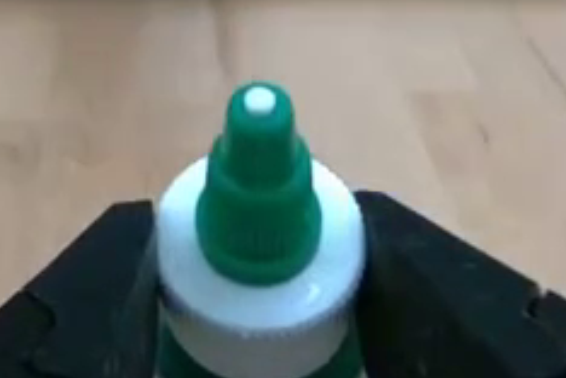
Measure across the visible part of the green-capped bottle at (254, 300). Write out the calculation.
Physical size: about 2.1 cm
Edges: (164, 299), (353, 302)
Size in pixels = sqrt((353 - 164)^2 + (302 - 299)^2) = 189 px
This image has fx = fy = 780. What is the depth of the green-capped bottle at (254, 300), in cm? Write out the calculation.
Distance = focal length * physical size / size in pixels = 780 * 2.1 / 189 = 8.7 cm
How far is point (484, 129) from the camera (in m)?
0.394
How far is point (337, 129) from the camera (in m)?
0.391
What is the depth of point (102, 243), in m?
0.088
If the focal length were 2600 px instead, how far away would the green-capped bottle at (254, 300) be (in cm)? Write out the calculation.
Distance = focal length * physical size / size in pixels = 2600 * 2.1 / 189 = 28.9 cm
